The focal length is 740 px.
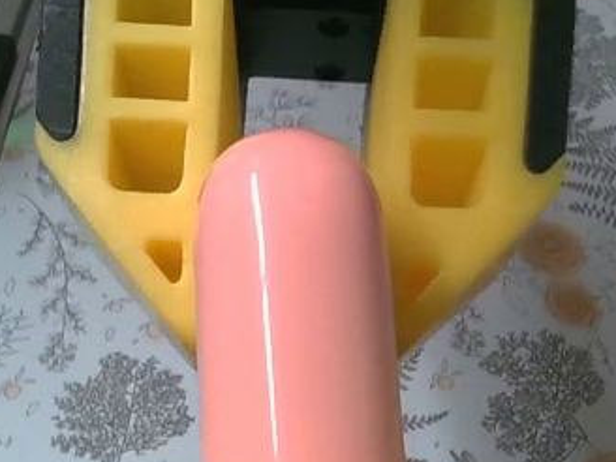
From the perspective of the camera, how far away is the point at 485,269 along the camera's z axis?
0.101 m

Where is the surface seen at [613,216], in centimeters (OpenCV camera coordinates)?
(18.3, -0.8, 44.1)

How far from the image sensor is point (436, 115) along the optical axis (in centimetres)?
10.3

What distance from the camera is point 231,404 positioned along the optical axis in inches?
2.82

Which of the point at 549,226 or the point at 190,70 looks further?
the point at 549,226

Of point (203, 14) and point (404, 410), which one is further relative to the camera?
point (404, 410)

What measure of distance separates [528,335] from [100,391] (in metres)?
0.214

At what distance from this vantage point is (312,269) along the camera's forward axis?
0.240 ft

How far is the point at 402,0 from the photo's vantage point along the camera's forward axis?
0.349ft

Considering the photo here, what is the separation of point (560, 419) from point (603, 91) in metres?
0.285

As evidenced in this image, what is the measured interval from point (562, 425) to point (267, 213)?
307 millimetres

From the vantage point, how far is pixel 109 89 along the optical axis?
10.3 centimetres

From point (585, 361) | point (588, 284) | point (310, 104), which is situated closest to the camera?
point (585, 361)

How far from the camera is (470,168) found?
0.349 feet

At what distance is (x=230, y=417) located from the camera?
0.235ft

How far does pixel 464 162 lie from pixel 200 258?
4.5 centimetres

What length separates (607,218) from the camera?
0.440 meters

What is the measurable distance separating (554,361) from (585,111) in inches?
8.67

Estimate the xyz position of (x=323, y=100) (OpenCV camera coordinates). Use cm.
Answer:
(1.1, -8.9, 50.5)

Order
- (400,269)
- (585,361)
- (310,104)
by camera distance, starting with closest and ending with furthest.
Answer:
(400,269) → (585,361) → (310,104)

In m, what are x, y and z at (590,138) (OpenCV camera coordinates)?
(0.189, -0.062, 0.493)

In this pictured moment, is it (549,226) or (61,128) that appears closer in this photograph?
(61,128)

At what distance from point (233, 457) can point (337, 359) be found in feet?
0.045
